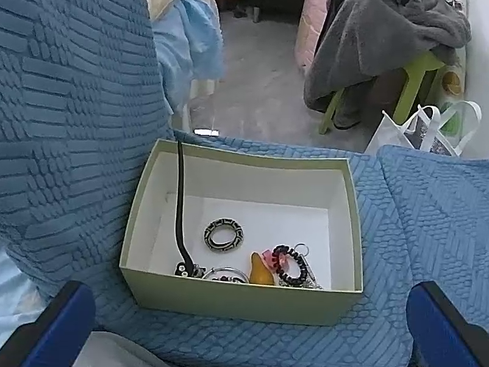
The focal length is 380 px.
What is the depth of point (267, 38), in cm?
166.9
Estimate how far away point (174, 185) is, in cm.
52.1
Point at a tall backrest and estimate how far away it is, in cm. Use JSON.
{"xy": [11, 18], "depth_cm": 19.0}
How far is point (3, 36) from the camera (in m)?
0.186
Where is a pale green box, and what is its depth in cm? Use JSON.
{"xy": [230, 300], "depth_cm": 37.3}
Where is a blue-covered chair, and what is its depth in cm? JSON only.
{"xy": [285, 342], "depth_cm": 40.9}
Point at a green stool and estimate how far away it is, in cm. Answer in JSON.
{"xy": [417, 76], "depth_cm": 91.5}
